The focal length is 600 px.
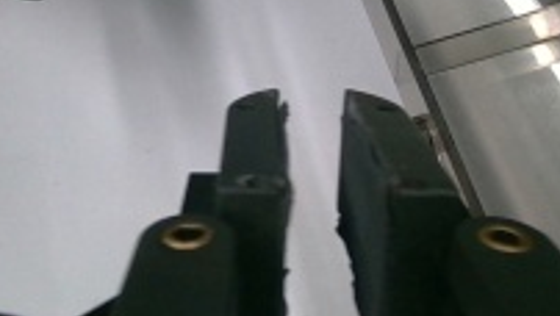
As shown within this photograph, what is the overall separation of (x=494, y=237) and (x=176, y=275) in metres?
0.037

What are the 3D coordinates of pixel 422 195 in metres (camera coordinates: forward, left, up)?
(0.076, -0.017, -0.004)

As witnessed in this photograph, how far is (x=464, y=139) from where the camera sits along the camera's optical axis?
0.239 m

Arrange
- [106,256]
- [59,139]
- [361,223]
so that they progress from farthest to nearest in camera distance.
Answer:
1. [59,139]
2. [106,256]
3. [361,223]

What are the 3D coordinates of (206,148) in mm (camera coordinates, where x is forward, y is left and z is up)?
(248, 30, 4)

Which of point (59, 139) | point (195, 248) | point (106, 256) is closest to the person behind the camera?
point (195, 248)

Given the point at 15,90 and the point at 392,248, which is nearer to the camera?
the point at 392,248

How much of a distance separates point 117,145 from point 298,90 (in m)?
0.079

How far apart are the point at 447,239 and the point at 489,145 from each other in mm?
172

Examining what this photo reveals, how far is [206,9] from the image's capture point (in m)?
0.274

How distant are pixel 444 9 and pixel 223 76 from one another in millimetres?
101

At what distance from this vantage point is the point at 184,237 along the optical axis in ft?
0.239

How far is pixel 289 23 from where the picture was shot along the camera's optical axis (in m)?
0.267

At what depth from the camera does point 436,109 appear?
0.131m

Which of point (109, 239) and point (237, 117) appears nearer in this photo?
point (237, 117)

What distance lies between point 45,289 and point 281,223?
0.595ft

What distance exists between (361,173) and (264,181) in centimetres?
1.9

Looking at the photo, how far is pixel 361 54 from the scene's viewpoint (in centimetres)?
25.8

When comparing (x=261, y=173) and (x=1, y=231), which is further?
(x=1, y=231)

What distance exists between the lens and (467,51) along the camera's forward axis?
0.167m

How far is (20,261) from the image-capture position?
236 millimetres

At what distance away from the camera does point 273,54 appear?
0.262 metres

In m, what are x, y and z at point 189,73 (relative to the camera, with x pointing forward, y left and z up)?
(0.262, 0.040, 0.037)
